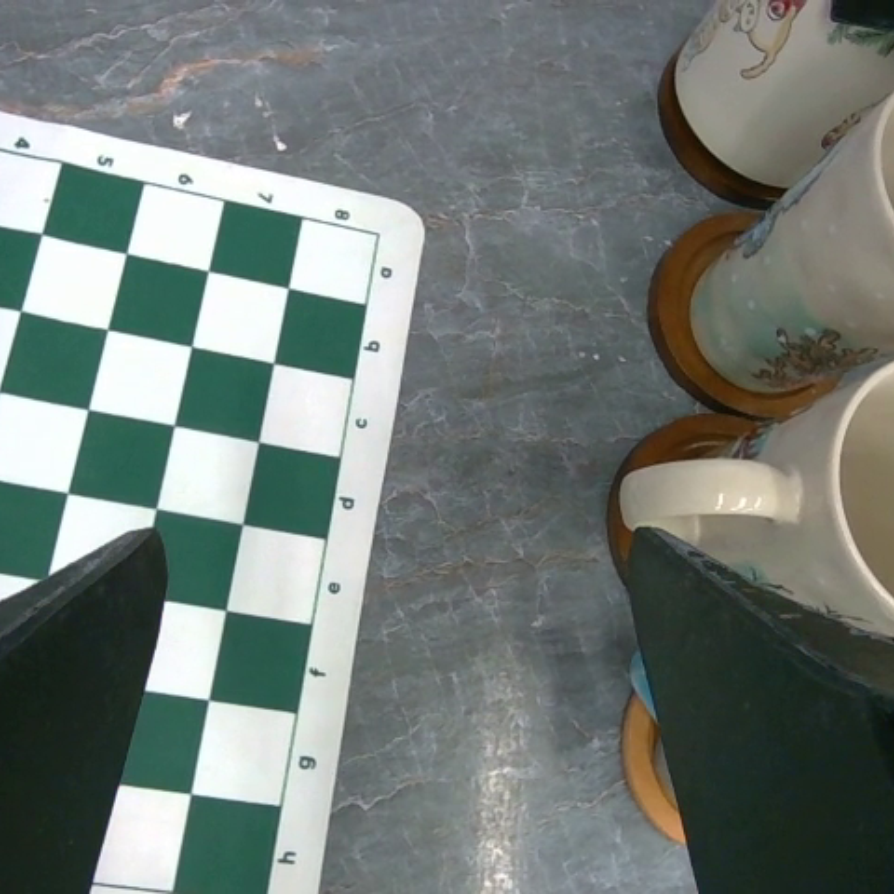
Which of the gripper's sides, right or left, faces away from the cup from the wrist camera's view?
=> left
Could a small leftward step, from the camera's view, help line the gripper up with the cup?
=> no
